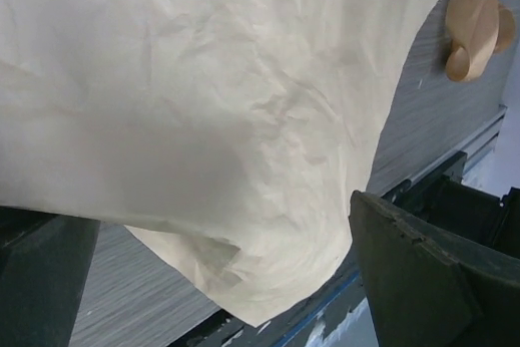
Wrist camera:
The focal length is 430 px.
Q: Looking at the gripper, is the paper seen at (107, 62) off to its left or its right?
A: left
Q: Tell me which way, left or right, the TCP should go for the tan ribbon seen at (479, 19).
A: right
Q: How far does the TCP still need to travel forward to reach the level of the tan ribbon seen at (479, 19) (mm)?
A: approx. 216 millimetres
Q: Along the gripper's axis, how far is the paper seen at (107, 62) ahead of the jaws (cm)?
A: approx. 2.4 centimetres
